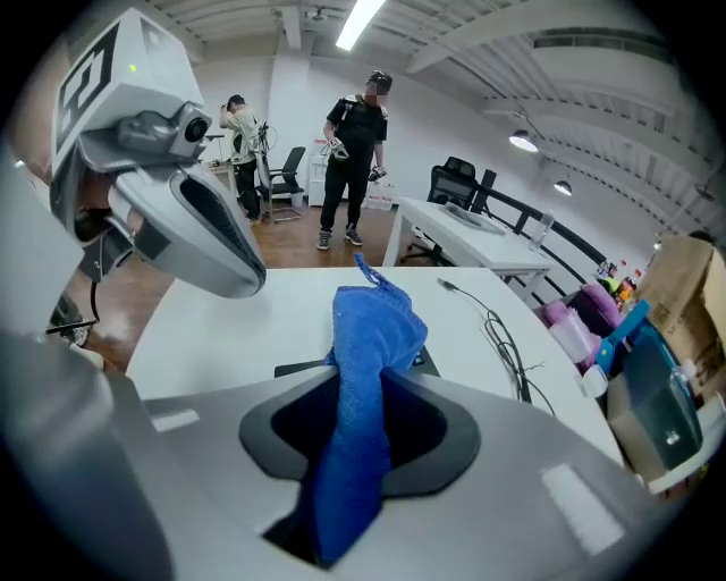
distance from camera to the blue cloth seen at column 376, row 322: 109 mm
